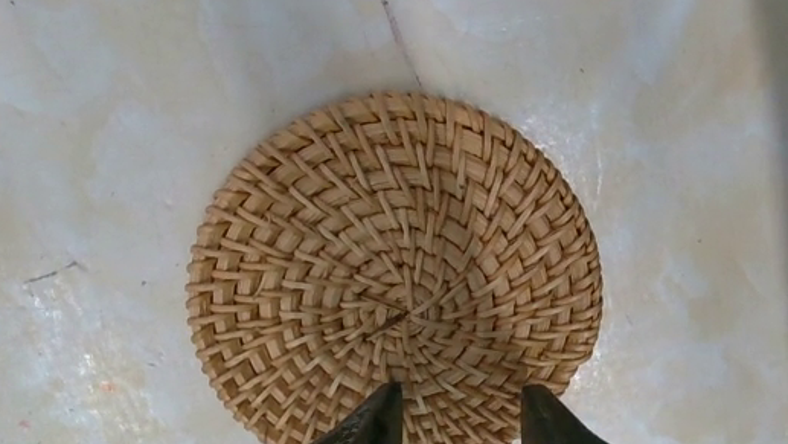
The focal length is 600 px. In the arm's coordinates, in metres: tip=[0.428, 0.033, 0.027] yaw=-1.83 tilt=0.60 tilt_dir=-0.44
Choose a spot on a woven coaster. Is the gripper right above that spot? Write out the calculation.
Woven coaster: at (394, 238)
Spot straight below the gripper: (460, 387)
Gap right in the image ~ -0.015 m
Gap up in the image ~ 0.038 m
Image right, in the arm's axes = (cos(yaw), sin(yaw)) = (cos(-1.83), sin(-1.83)) = (-0.256, -0.967)
Image up, in the arm's axes = (-sin(yaw), cos(yaw)) = (0.967, -0.256)
Move = gap right * image right + gap up * image up = -0.015 * (-0.256, -0.967) + 0.038 * (0.967, -0.256) = (0.041, 0.005) m
Goal = tip + move = (0.428, 0.033) + (0.041, 0.005) = (0.469, 0.038) m
Length of the move = sqrt(0.041**2 + 0.005**2) = 0.041 m
Lined up (within 0.02 m)? 0.041 >= 0.02, so no
